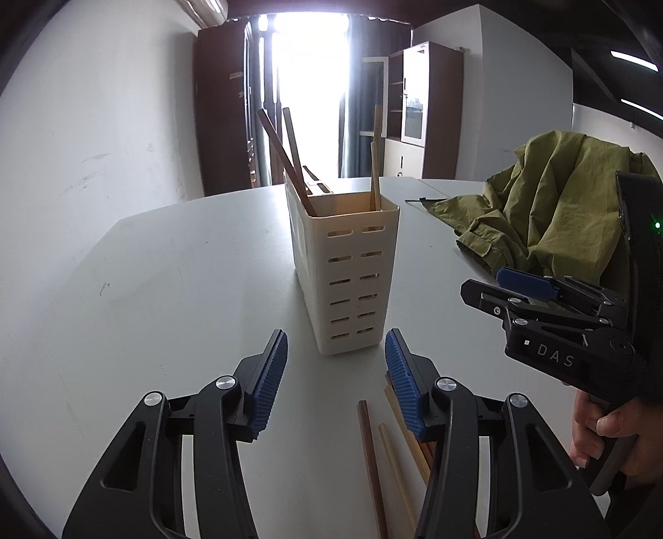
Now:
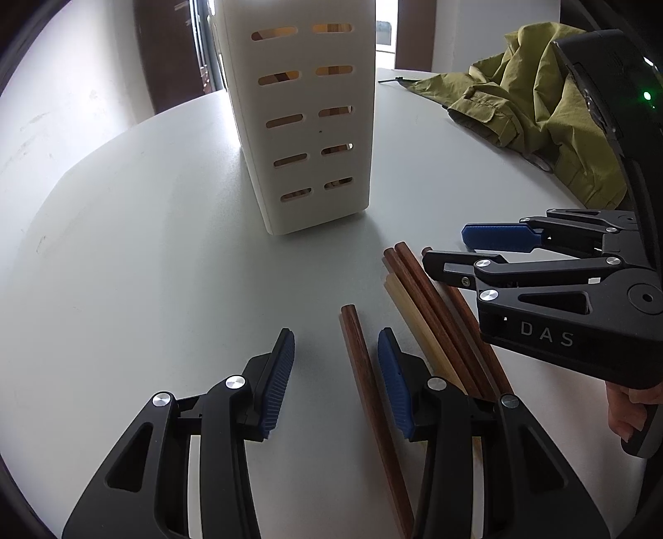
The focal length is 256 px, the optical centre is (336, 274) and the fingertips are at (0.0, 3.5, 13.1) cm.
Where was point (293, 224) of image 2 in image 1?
[335, 350]
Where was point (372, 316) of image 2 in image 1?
[376, 410]
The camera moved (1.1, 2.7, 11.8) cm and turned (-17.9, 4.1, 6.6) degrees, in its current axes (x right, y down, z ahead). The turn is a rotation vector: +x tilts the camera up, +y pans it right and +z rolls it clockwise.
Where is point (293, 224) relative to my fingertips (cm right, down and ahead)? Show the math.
Same point in image 1: (335, 350)
Lens distortion: small
Without the rotation = (335, 350) rotated by (17.9, -4.1, -6.6) degrees = (321, 269)
Parallax in y = 269 − 224 = 45 px
Pixels from centre = 269 − 274 = -5 px
Depth = (focal length × move down − pixels from centre × move ahead) / parallax = (256 × 2.7 − (-5) × 11.8) / 45 = (691.2 − (-59)) / 45 = 750.2 / 45 = 16.7 cm
Right of the camera = (x − centre x) × depth / focal length = (293 − 336) × 16.7 / 256 = -2.8 cm
Down from the camera = (y − centre y) × depth / focal length = (224 − 274) × 16.7 / 256 = -3.3 cm
Offset = (right, down, depth) − fingertips = (-2.8, -3.3, 16.7) − (0.0, 3.5, 13.1) = (-2.8, -6.8, 3.6) cm
Is that point where the fingertips would close? no
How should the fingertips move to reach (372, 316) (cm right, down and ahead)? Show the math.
Same point in image 1: (376, 410)
Lens distortion: too large to triangulate
Depth by eye ≈ 13.4 cm
Right of the camera = (x − centre x) × depth / focal length = (372 − 336) × 13.4 / 256 = 1.9 cm
Down from the camera = (y − centre y) × depth / focal length = (316 − 274) × 13.4 / 256 = 2.2 cm
Offset = (right, down, depth) − fingertips = (1.9, 2.2, 13.4) − (0.0, 3.5, 13.1) = (1.9, -1.3, 0.3) cm
Is that point where the fingertips would close? maybe
